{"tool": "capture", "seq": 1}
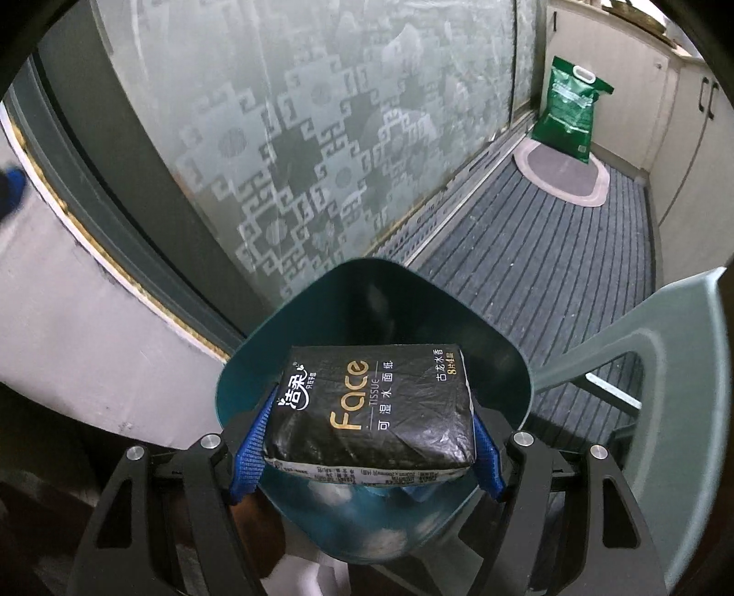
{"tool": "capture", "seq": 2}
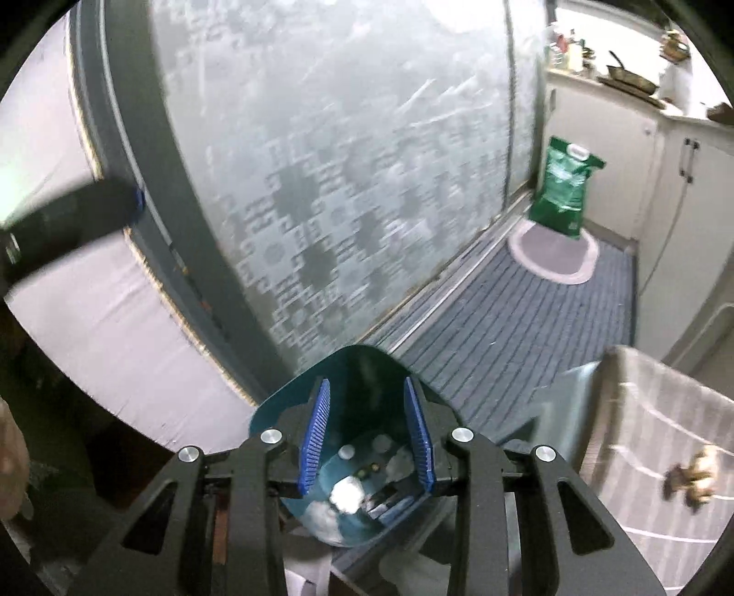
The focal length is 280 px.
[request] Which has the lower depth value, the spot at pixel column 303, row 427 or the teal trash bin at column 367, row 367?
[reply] The spot at pixel column 303, row 427
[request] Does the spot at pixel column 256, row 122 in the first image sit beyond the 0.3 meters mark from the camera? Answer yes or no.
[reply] No
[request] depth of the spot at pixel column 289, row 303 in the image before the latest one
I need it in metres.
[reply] 0.253 meters
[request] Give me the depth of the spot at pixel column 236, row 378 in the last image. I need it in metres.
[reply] 0.350 meters
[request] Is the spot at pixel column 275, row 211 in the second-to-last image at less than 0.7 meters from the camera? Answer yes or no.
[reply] Yes
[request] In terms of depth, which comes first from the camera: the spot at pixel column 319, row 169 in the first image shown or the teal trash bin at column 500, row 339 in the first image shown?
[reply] The teal trash bin at column 500, row 339 in the first image shown
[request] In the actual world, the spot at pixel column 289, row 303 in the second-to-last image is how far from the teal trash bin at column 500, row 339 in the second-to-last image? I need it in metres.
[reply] 0.189 meters
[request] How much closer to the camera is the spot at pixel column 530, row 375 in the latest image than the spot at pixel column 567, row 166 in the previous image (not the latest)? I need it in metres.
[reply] 0.153 meters
